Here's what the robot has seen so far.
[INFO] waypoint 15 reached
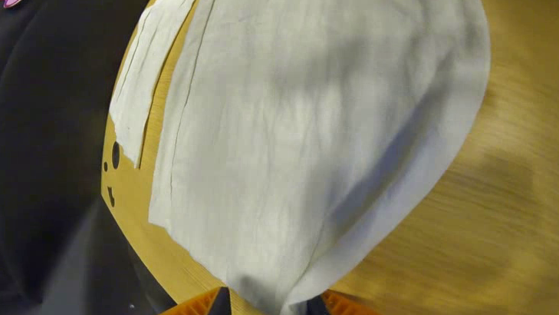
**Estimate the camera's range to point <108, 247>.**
approximately 473 millimeters

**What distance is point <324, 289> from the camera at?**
approximately 110 millimeters

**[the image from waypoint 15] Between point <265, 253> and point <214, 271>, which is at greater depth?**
point <214, 271>

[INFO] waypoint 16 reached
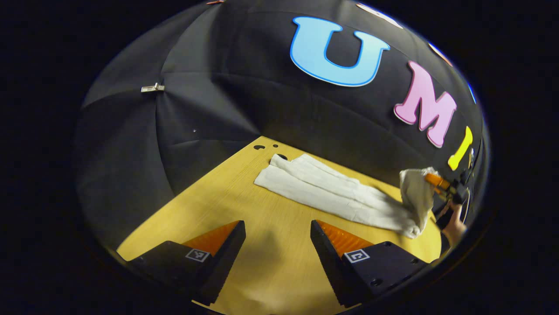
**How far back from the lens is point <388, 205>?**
approximately 391 millimeters

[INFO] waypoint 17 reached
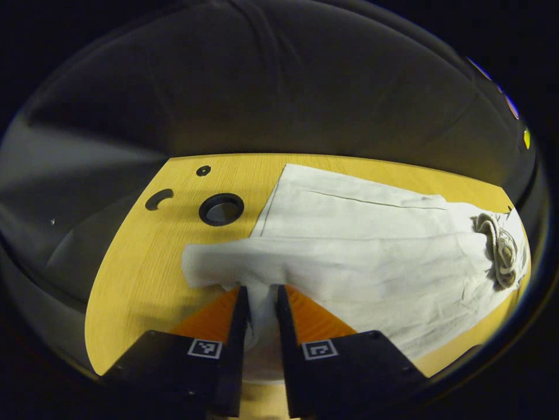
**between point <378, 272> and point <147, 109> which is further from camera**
point <147, 109>

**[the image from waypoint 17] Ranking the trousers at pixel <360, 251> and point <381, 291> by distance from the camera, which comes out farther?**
the trousers at pixel <360, 251>

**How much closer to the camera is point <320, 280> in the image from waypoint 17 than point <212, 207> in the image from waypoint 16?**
124 millimeters

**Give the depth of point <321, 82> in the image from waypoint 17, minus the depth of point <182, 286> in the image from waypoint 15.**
-67 millimeters

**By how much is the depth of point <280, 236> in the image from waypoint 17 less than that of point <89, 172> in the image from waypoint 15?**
289 millimeters

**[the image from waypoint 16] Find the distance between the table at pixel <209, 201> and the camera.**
approximately 271 millimeters

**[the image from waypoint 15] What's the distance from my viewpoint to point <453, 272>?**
approximately 79 millimeters

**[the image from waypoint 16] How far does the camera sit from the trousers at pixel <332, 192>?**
approximately 411 millimeters

